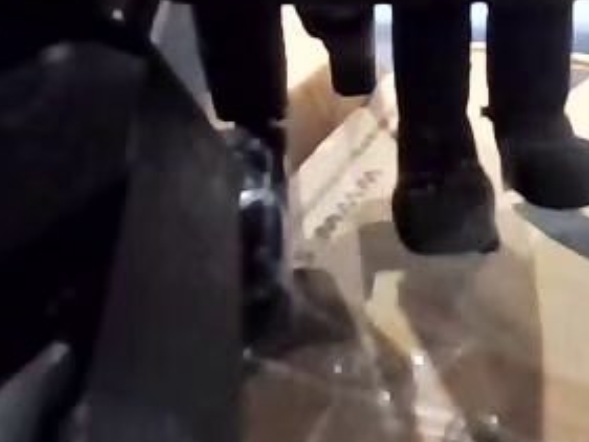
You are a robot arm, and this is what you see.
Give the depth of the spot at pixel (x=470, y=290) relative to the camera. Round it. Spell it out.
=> thirteen centimetres
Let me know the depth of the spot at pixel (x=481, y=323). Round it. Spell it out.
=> twelve centimetres
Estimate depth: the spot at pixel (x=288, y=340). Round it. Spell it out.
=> thirteen centimetres
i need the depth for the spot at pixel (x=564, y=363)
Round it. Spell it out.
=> eleven centimetres
